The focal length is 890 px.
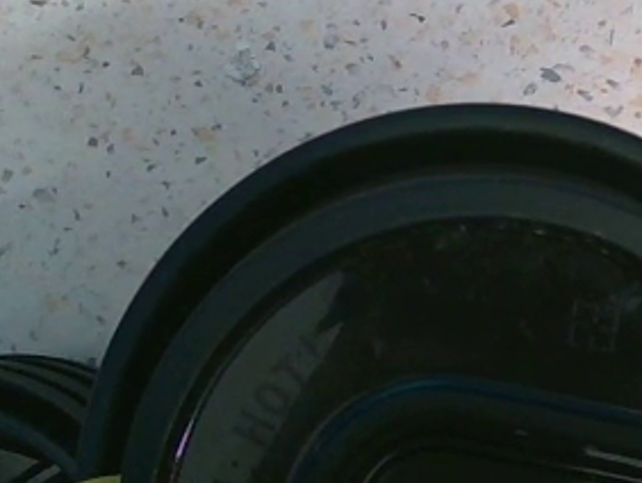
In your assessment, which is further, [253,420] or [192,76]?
[192,76]

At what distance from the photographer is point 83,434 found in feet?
0.324

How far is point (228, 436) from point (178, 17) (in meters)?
0.152

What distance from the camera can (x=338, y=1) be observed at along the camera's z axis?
213mm

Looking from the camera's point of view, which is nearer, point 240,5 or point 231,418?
point 231,418

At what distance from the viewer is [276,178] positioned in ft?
0.320

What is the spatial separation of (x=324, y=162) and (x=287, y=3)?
12.8 centimetres

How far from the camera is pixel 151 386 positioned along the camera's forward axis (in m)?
0.090

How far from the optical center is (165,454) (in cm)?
8.9

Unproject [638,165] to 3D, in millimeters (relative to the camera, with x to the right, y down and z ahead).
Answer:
(34, -8, 92)

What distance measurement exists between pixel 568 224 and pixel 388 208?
1.8 centimetres

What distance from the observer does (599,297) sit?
85 mm

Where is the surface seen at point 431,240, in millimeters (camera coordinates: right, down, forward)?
(11, 0, 87)

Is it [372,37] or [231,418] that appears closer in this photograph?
[231,418]

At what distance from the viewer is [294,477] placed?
87 millimetres

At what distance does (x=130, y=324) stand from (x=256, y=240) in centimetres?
1.6

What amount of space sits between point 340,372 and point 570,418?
23 millimetres

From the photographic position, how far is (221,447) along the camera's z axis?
8.8cm

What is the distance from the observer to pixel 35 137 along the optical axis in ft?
0.733

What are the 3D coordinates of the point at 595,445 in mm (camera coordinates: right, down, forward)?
(26, 20, 83)
